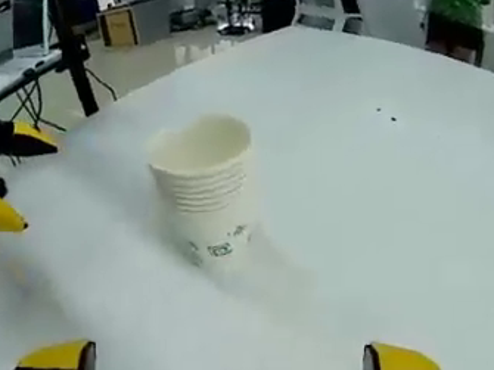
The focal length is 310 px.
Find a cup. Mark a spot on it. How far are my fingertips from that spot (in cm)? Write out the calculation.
Where the fingertips would meet: pixel (253, 321), depth ≈ 12.8 cm
Cup: pixel (193, 176), depth ≈ 18.4 cm
Ahead = object depth - fingertip depth = 18.4 - 12.8 = 5.6 cm
Right of the fingertips ≈ -3.2 cm
Down from the fingertips ≈ -6.7 cm
Distance = √(ahead² + right² + down²) = √(5.6² + (-3.2)² + (-6.7)²) = 9.3 cm
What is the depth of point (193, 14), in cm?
438.2
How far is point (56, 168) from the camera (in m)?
0.437
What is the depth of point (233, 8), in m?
4.464
